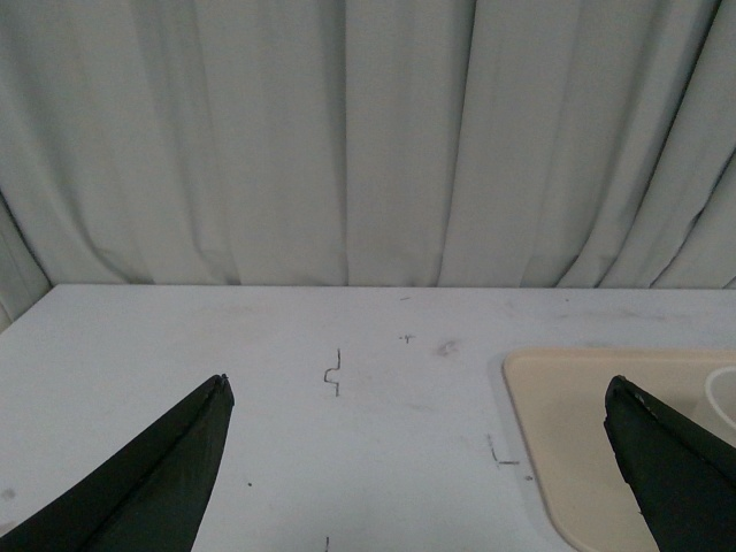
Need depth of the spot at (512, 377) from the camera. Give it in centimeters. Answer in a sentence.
Along the camera's viewing axis, the spot at (512, 377) is 47.3 centimeters out.
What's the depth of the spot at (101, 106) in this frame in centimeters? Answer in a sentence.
Looking through the camera, the spot at (101, 106) is about 47.1 centimeters away.
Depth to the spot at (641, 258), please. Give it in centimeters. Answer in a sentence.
The spot at (641, 258) lies at roughly 58.2 centimeters from the camera.
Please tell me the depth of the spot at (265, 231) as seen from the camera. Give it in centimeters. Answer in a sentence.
The depth of the spot at (265, 231) is 56.4 centimeters.
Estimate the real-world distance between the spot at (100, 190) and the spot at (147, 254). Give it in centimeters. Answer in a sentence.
The Euclidean distance from the spot at (100, 190) to the spot at (147, 254) measures 9.5 centimeters.
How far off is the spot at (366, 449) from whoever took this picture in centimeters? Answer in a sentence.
Along the camera's viewing axis, the spot at (366, 449) is 39.9 centimeters out.
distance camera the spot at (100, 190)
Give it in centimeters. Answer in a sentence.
Seen from the camera, the spot at (100, 190) lies at a depth of 54.2 centimeters.
